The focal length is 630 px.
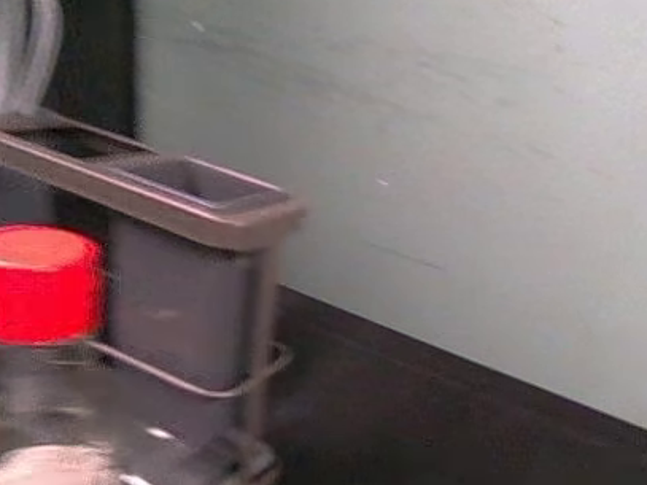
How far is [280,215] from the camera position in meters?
0.265

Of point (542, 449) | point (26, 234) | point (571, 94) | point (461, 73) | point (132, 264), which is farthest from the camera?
point (461, 73)

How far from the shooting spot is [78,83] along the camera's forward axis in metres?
0.963

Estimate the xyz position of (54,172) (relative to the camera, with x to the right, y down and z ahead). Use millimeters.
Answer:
(-115, -29, 285)

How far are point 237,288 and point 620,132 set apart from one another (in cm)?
55.4

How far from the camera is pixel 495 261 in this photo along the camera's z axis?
30.62 inches

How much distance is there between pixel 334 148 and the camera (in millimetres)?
859

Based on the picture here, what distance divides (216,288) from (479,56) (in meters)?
0.566

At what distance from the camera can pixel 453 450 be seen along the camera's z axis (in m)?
0.389

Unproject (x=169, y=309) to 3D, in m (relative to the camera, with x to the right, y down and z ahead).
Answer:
(-0.068, 0.030, 0.283)

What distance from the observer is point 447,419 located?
421mm

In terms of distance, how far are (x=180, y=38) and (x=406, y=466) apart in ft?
2.497

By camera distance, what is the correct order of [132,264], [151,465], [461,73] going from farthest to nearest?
[461,73] > [151,465] > [132,264]

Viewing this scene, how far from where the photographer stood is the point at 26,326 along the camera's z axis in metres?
0.165

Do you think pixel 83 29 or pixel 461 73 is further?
pixel 83 29

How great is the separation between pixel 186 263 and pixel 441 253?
0.584 metres

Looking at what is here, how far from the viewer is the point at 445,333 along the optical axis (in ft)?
2.748

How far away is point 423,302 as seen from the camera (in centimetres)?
84.5

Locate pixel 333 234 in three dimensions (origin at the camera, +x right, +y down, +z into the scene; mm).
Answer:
(15, -10, 892)

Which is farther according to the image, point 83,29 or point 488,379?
point 83,29

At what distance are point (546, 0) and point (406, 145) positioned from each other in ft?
0.758

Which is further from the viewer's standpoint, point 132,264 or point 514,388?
point 514,388

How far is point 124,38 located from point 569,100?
24.91 inches
